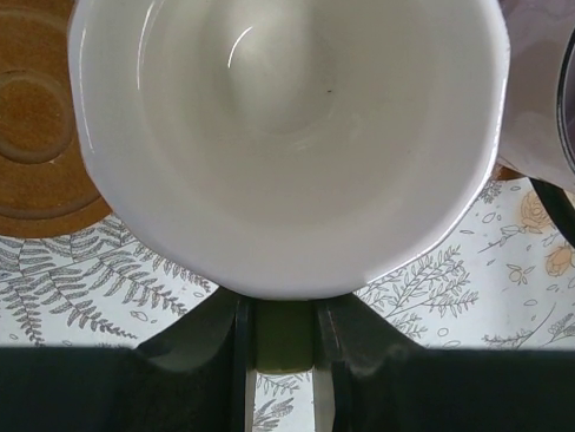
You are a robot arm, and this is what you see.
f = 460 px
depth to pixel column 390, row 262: 9.6 centimetres
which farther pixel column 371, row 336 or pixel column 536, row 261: pixel column 536, row 261
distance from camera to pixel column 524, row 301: 28.0 centimetres
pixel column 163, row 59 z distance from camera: 9.5 centimetres
